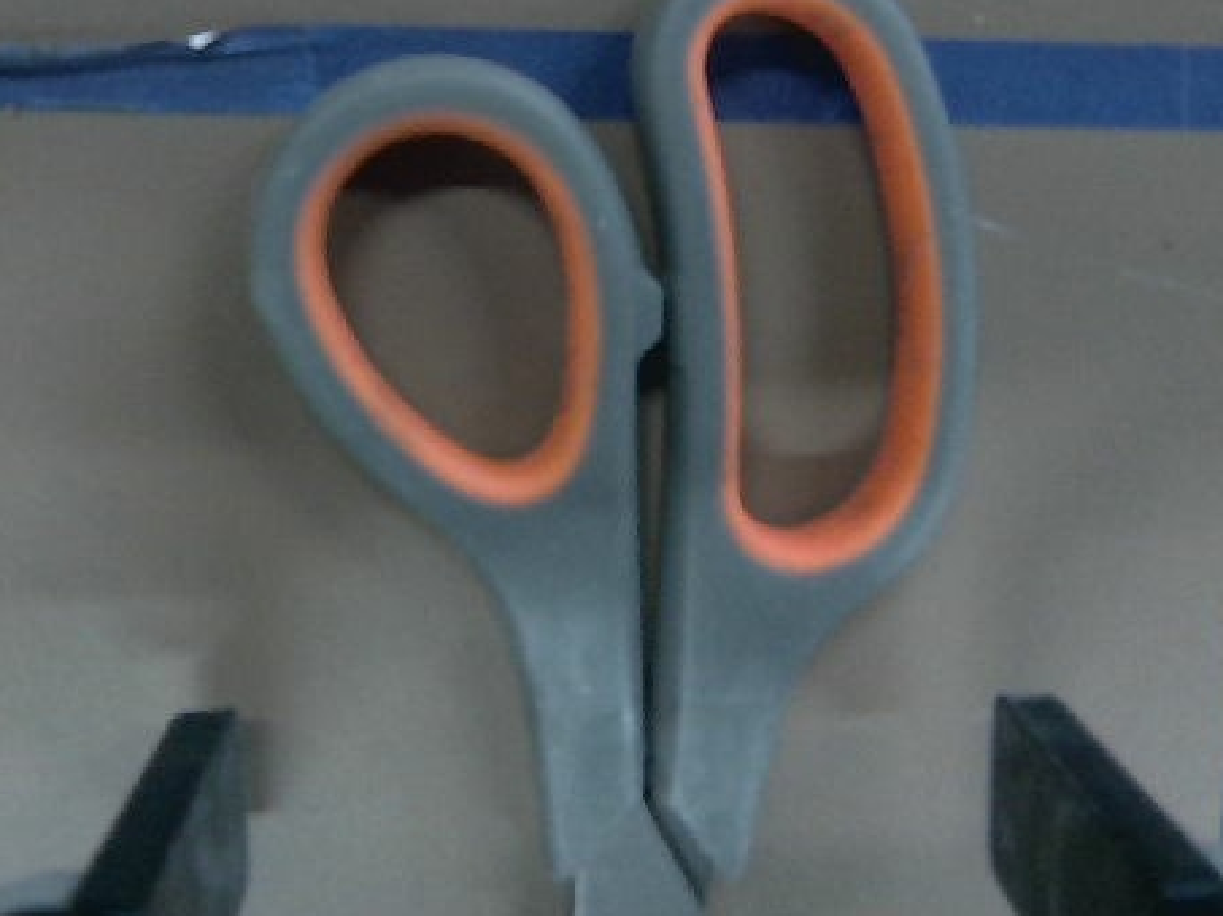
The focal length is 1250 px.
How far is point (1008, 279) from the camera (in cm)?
14.8
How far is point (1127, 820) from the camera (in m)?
0.116
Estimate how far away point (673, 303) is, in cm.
13.9
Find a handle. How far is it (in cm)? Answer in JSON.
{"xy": [754, 593], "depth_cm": 14.0}
